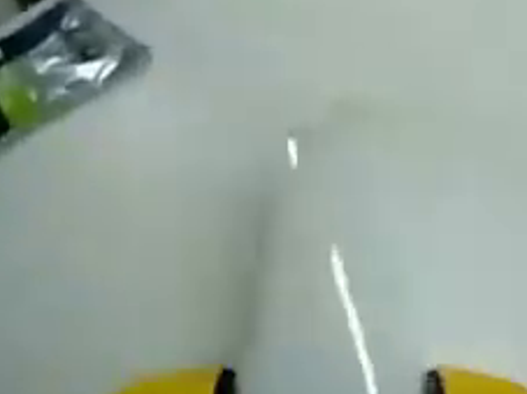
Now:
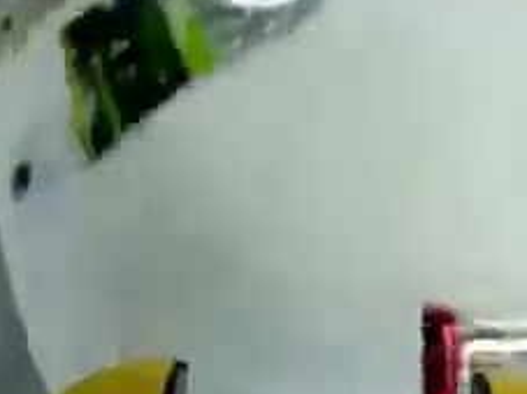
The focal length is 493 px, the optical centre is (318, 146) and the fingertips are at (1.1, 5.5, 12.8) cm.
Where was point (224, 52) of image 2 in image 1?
[48, 112]
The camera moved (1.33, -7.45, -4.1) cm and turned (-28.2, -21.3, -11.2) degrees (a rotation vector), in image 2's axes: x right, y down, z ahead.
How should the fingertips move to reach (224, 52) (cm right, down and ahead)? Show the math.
Same point in image 1: (48, 112)
Lens distortion: significant, but it mostly cancels in the depth
With the camera's turn undone = (48, 112) rotated by (28.2, 21.3, 11.2) degrees = (265, -183)
Parallax in y = -183 − 52 = -235 px
Pixels from centre = -183 − 146 = -329 px
Depth = (focal length × move down − pixels from centre × move ahead) / parallax = (493 × (-7.45) − (-329) × (-4.1)) / (-235) = (-3672.85 − 1348.9) / (-235) = -5021.75 / (-235) = 21.4 cm
Right of the camera ≈ -4.2 cm
Down from the camera ≈ -4.2 cm
Offset = (right, down, depth) − fingertips = (-4.2, -4.2, 21.4) − (1.1, 5.5, 12.8) = (-5.3, -9.7, 8.6) cm
Between the fingers? no
